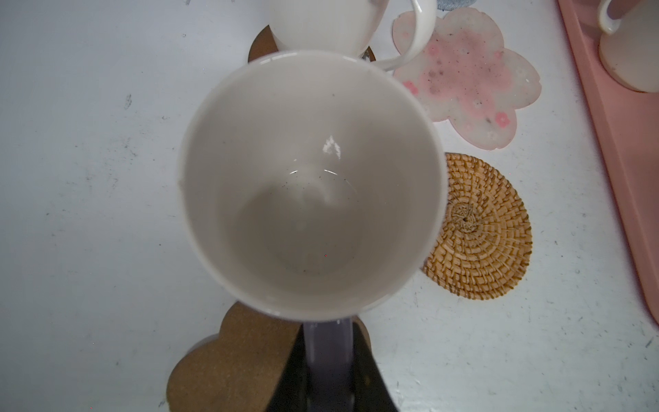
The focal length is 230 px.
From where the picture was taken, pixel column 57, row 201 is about 6.1 inches away.
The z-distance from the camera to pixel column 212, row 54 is 7.8 inches.
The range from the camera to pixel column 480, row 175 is 7.5 inches.
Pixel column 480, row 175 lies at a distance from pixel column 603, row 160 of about 5.3 inches.
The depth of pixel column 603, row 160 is 8.5 inches.
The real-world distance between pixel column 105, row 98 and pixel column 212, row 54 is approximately 3.4 inches.
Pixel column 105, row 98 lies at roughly 7.0 inches from the camera.
